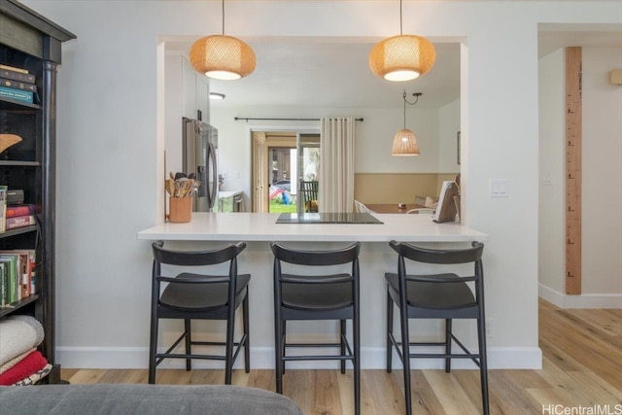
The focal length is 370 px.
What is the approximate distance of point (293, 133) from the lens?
6598 mm

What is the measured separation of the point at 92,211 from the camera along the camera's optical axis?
228cm

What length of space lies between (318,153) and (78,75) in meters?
4.20

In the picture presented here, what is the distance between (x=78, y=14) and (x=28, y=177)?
107 centimetres

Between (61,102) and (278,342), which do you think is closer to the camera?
(278,342)

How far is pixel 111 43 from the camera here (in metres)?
2.25

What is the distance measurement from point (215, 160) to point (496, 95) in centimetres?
269

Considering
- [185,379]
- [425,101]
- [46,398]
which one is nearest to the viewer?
[46,398]

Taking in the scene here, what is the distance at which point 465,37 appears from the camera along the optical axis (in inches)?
89.1

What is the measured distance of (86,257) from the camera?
7.50 feet

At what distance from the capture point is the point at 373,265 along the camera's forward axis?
90.7 inches

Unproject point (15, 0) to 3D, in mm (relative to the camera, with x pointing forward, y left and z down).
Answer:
(1712, 1372, -960)

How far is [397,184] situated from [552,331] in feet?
12.1

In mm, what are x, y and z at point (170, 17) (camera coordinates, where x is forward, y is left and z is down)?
(2252, 857, -1156)

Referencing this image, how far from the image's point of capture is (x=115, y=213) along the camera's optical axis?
7.48ft

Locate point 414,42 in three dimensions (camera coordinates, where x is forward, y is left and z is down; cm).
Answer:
(177, -50, -79)

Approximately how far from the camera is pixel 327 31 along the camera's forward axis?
2260mm

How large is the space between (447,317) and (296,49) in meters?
2.64

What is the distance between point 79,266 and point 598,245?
4237mm

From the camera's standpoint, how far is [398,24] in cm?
226

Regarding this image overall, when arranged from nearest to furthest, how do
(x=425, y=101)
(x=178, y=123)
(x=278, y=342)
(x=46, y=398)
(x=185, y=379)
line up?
1. (x=46, y=398)
2. (x=278, y=342)
3. (x=185, y=379)
4. (x=178, y=123)
5. (x=425, y=101)

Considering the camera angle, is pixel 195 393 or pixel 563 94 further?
pixel 563 94
